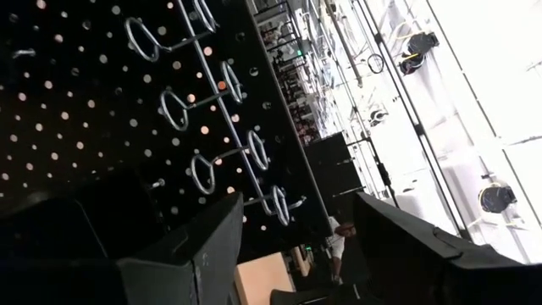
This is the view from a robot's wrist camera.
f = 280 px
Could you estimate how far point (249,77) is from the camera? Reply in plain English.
The camera depth at point (249,77) is 16.9 centimetres.
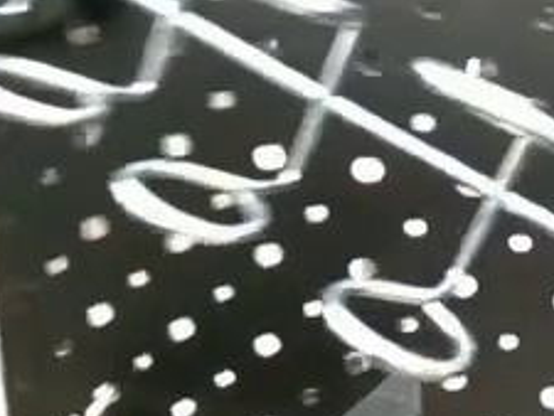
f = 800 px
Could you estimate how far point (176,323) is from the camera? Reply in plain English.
The camera depth at point (176,323) is 24.5 centimetres.
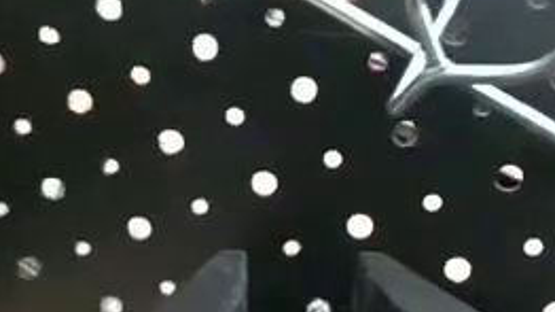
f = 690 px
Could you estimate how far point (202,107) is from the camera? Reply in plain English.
The camera depth at point (202,107) is 15.2 centimetres.
